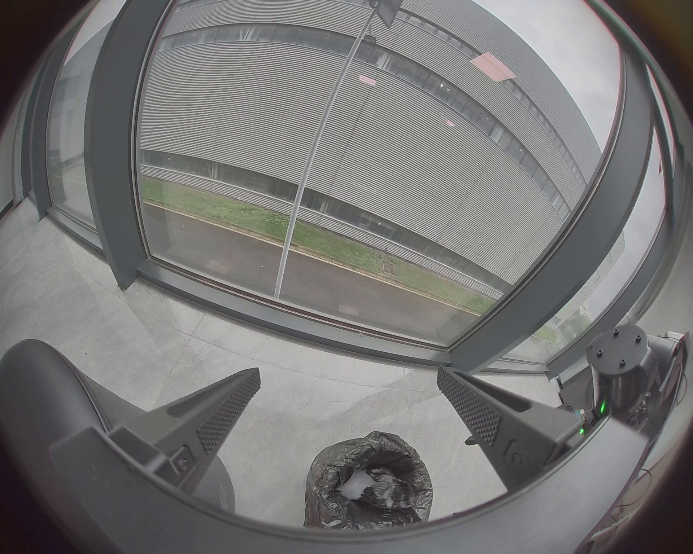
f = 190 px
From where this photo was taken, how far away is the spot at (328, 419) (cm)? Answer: About 46 centimeters
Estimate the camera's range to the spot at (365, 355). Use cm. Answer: About 68 centimeters
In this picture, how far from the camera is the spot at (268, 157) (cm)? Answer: About 36 centimeters
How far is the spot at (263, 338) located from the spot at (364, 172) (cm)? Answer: About 57 centimeters
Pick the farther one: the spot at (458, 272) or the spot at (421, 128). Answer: The spot at (458, 272)
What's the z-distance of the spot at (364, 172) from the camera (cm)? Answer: About 38 centimeters
